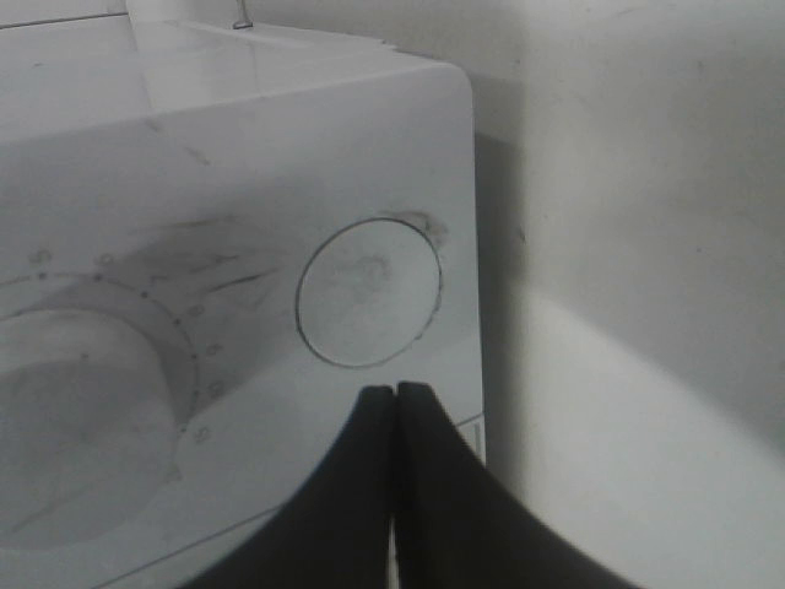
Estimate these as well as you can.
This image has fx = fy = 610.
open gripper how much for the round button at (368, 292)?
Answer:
35 mm.
